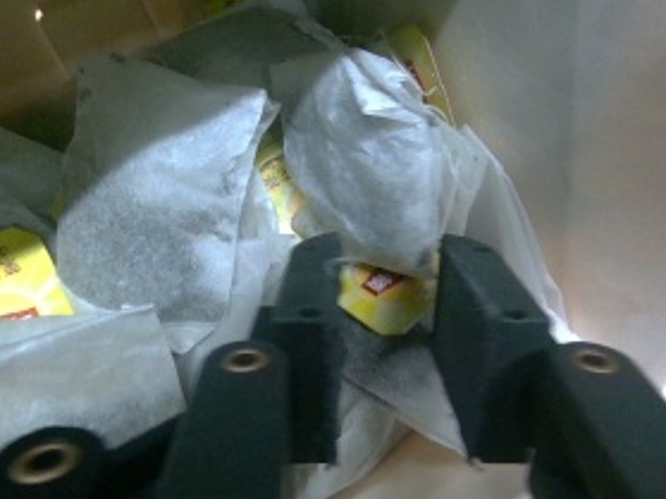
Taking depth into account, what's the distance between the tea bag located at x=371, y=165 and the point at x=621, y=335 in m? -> Around 0.06 metres.
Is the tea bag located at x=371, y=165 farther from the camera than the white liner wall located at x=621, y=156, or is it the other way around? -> The tea bag, it's more distant.
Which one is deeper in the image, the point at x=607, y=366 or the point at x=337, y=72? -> My answer is the point at x=337, y=72.
